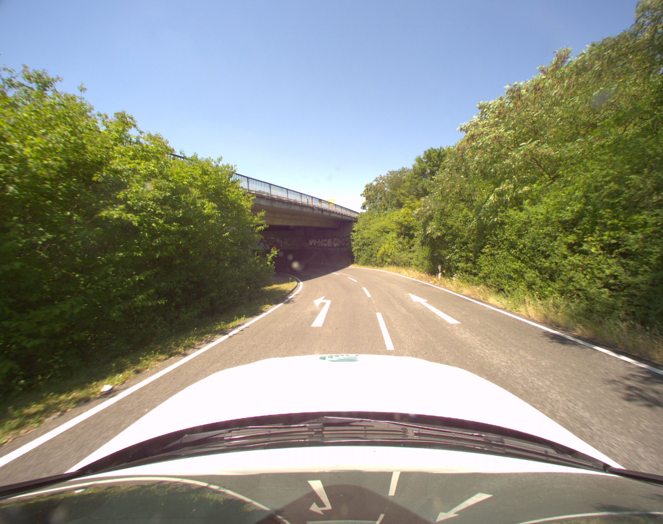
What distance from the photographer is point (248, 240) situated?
9.97 m

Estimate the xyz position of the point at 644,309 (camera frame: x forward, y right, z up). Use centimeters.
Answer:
(445, 553, -86)

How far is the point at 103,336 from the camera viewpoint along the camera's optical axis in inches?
174

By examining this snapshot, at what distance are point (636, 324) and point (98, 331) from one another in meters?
10.4

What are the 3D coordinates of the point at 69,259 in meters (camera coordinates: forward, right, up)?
(4.39, -4.72, 0.02)

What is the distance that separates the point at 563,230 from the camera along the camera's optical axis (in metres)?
6.58

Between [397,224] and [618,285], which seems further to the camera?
[397,224]

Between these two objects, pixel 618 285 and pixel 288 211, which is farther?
pixel 288 211

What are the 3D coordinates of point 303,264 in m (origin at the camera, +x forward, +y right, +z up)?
(36.38, -4.84, -0.64)

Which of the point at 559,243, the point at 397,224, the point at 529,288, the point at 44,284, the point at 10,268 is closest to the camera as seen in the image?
the point at 10,268

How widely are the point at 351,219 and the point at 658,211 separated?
3196 cm

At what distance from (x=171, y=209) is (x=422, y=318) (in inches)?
252

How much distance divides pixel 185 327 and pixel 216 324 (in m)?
1.04

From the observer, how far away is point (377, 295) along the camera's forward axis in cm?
1047

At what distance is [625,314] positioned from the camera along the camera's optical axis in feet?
16.2

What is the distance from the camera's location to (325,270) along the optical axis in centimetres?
2744

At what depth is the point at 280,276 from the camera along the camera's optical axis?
22067 mm

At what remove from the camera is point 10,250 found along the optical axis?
10.3 feet

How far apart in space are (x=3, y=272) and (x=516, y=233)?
11.2 metres

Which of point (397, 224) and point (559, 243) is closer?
point (559, 243)

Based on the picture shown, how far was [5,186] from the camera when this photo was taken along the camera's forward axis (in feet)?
11.2

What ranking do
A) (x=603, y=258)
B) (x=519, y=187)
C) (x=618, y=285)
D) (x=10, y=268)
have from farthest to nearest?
(x=519, y=187) > (x=603, y=258) > (x=618, y=285) > (x=10, y=268)

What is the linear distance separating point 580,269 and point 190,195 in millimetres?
9513
